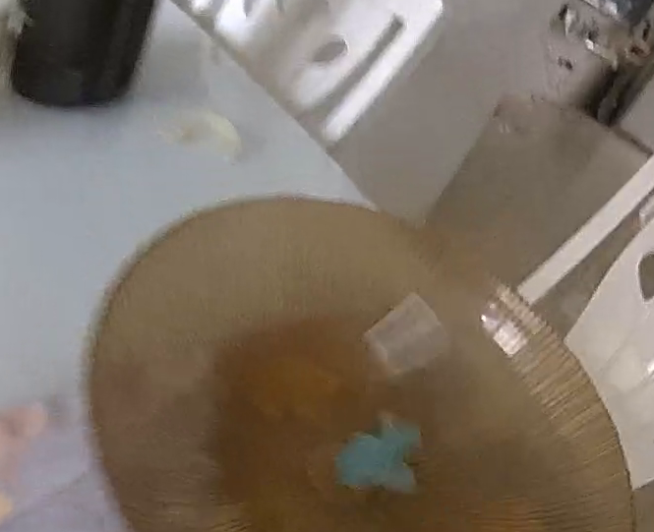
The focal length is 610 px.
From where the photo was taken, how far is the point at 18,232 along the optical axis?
0.34 meters

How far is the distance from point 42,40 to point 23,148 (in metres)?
0.09

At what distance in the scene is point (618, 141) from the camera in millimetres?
4751

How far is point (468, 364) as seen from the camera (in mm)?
347

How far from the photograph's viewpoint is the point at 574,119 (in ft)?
14.74

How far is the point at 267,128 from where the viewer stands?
542mm

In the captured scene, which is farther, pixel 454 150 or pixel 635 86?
pixel 635 86

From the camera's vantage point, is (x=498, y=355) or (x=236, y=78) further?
(x=236, y=78)

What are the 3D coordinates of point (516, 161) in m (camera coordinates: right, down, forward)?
(0.987, -0.586, 3.080)

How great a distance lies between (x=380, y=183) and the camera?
1.68 metres

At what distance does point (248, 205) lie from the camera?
0.30 m

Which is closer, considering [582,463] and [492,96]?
[582,463]

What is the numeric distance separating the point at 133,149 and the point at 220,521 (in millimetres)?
300

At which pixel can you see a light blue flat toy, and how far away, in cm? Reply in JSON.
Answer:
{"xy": [375, 455], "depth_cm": 28.1}

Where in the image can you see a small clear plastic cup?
(404, 337)

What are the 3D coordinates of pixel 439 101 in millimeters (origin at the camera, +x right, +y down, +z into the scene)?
(290, -445, 1552)

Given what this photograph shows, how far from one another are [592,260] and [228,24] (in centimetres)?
56.0

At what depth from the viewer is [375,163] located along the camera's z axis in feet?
5.22

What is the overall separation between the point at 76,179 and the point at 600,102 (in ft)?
16.55
